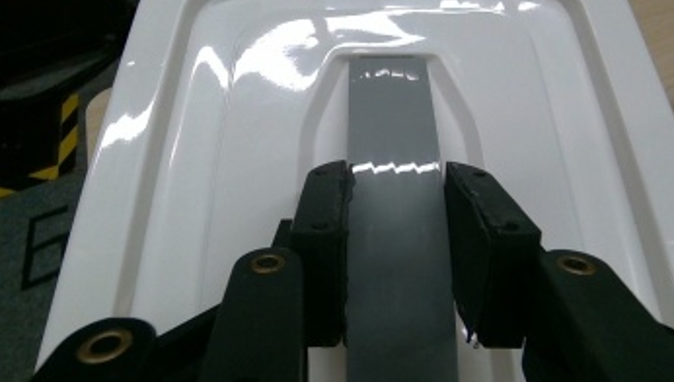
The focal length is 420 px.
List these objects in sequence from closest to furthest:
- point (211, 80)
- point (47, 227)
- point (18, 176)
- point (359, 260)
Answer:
point (359, 260) → point (211, 80) → point (47, 227) → point (18, 176)

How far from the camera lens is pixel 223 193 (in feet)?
0.34

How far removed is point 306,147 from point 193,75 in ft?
0.15

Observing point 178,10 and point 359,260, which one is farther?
point 178,10

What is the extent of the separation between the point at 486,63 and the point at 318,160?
6.1 centimetres

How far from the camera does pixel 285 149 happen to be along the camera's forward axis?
11.1 cm

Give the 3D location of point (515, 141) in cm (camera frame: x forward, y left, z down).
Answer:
(11.1, -4.8, -1.3)

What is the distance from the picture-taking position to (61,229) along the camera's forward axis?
1078mm

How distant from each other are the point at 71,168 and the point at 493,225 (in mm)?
1333

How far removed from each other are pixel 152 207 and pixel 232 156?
23 mm

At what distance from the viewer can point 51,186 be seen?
3.797 feet

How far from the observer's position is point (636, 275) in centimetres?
9.2

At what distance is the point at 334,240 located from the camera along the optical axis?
7.4 cm

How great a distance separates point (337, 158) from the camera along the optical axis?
11.1cm

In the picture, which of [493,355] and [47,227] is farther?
[47,227]

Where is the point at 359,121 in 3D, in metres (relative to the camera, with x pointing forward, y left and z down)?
(0.106, -0.006, -0.017)

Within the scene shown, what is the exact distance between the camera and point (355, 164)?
0.10m

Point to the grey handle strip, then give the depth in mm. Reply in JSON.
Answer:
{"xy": [394, 236], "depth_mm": 94}
